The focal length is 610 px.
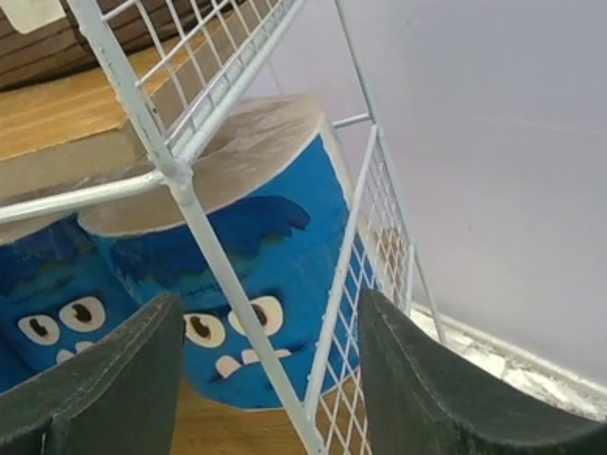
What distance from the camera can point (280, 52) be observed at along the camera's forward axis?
59.5 cm

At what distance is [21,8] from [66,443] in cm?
14.9

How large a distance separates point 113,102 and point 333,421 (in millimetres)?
154

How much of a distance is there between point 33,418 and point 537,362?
1.811ft

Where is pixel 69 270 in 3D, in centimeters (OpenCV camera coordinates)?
(-10.8, 2.0, 27.9)

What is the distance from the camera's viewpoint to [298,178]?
22.3 centimetres

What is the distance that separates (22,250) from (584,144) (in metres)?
0.34

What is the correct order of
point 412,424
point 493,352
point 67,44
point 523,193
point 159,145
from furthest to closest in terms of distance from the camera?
point 493,352 > point 523,193 > point 67,44 > point 159,145 > point 412,424

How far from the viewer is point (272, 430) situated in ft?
0.84

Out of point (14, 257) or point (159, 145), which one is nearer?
point (159, 145)

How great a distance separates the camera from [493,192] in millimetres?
487

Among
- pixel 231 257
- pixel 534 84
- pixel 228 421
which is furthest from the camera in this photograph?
pixel 534 84

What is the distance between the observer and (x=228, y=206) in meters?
0.21

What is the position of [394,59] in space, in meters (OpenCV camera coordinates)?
(0.070, -0.130, 0.475)

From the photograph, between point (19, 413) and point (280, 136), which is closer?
point (19, 413)

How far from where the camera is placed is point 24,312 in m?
0.29

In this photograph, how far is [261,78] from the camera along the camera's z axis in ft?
2.08

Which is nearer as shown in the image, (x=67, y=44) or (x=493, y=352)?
(x=67, y=44)

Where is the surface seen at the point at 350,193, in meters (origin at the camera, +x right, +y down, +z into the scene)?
(0.020, -0.014, 0.259)

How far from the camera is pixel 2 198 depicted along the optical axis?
0.13 meters

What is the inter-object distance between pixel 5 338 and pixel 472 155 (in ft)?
1.15

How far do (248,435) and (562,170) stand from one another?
0.29 meters

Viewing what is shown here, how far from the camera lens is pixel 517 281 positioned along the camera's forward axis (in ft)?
1.73
